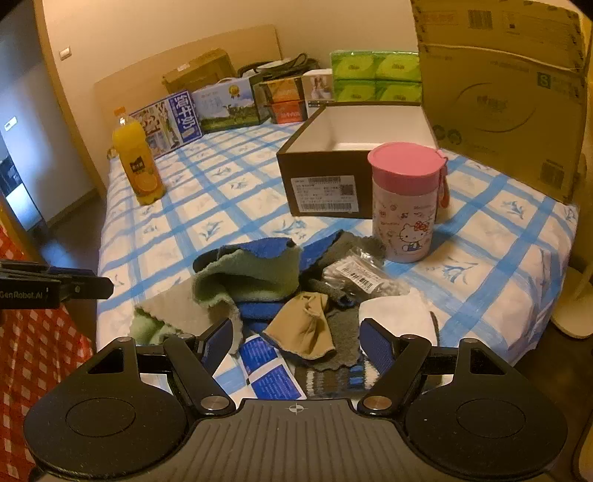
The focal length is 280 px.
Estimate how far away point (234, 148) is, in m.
0.82
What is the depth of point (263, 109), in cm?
100.2
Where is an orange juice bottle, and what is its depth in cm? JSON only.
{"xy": [137, 163], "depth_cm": 59.1}
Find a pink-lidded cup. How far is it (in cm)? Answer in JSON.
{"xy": [406, 208], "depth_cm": 29.8}
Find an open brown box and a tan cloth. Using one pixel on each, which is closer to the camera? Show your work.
Open brown box: pixel (326, 174), depth ≈ 40.1 cm
Tan cloth: pixel (304, 330), depth ≈ 24.9 cm
Depths: 24.9 < 40.1
Answer: tan cloth
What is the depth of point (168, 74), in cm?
129.7
